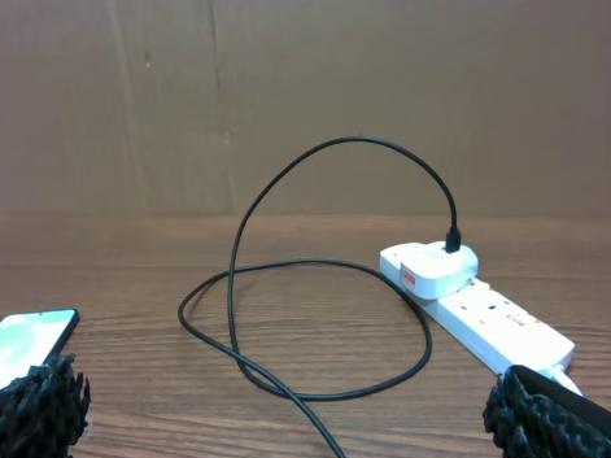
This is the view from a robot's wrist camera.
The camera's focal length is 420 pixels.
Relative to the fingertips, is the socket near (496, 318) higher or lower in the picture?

Higher.

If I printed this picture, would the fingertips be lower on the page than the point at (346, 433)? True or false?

False.

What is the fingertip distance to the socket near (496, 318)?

Approximately 313 millimeters.

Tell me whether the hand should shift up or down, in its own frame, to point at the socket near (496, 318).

Down.

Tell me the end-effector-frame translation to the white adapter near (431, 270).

119 millimeters right; 118 millimeters down; 260 millimeters forward.

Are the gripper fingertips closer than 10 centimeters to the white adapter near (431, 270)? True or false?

False.

